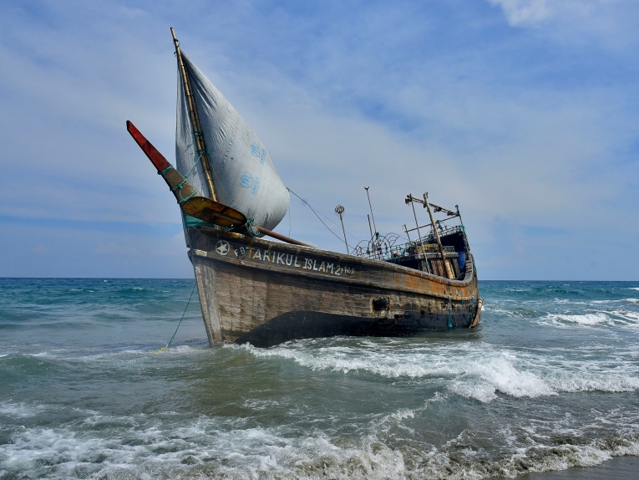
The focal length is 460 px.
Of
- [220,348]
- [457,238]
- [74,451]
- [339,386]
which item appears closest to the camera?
[74,451]

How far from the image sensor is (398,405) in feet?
18.1

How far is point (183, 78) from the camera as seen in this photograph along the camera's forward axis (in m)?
9.74

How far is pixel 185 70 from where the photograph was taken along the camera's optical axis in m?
9.82

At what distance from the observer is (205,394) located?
6.06 meters

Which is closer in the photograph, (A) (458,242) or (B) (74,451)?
(B) (74,451)

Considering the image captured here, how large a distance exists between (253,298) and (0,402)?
14.3 ft

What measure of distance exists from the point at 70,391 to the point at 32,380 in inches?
43.2

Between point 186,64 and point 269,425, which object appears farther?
point 186,64

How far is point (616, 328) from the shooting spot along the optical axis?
16275 mm

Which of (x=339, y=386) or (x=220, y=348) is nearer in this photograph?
(x=339, y=386)

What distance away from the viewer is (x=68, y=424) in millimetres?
5002

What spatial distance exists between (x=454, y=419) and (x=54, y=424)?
434 cm

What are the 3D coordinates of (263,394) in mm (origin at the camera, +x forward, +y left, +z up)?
(6042, 730, -2030)

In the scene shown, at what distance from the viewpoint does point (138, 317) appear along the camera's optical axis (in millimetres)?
20689

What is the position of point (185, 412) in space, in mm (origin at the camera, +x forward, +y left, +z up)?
(5305, 1522, -1976)

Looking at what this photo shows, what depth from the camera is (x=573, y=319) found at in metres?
19.3

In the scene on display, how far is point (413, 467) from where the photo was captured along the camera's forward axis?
3848mm

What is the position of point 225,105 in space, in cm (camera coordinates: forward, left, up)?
(986, 199, 286)

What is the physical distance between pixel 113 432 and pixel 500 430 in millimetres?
3987

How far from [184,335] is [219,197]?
19.3ft

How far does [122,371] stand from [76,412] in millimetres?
2240

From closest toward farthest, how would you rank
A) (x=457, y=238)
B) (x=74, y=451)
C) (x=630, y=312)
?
(x=74, y=451), (x=457, y=238), (x=630, y=312)
